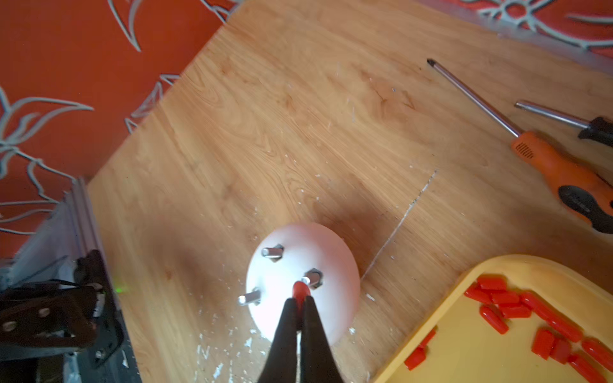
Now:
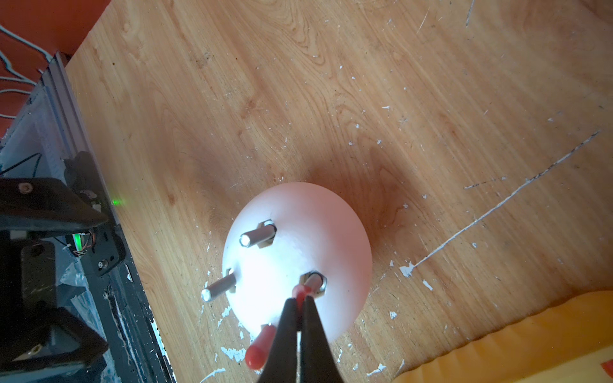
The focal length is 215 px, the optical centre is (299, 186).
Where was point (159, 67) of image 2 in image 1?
[162, 175]
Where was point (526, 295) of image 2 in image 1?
[434, 286]
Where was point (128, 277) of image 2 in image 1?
[124, 362]
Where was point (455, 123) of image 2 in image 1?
[360, 178]
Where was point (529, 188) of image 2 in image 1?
[413, 209]
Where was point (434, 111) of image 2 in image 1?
[347, 172]
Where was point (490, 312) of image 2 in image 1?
[416, 307]
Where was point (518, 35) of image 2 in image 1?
[381, 124]
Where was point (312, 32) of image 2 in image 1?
[266, 138]
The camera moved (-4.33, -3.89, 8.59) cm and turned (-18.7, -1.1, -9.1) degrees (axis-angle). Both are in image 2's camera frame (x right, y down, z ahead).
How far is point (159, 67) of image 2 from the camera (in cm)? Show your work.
Same point in image 1: (162, 175)
Lens distortion: small, but non-square pixels can throw off triangulation
Depth by eye ≈ 33.1 cm
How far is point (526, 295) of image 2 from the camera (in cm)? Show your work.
Same point in image 1: (434, 286)
Lens distortion: small, but non-square pixels can throw off triangulation
Depth by eye ≈ 17.8 cm
